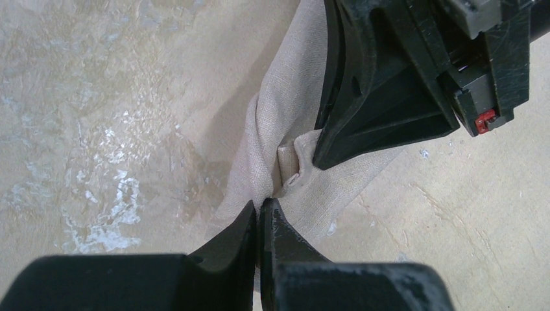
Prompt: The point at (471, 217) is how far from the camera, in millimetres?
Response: About 217 millimetres

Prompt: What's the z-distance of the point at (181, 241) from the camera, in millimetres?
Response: About 185 millimetres

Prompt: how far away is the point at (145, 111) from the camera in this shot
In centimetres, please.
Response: About 17.4 centimetres

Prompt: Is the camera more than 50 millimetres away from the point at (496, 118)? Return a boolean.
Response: True

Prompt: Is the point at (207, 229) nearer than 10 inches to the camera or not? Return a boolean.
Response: True

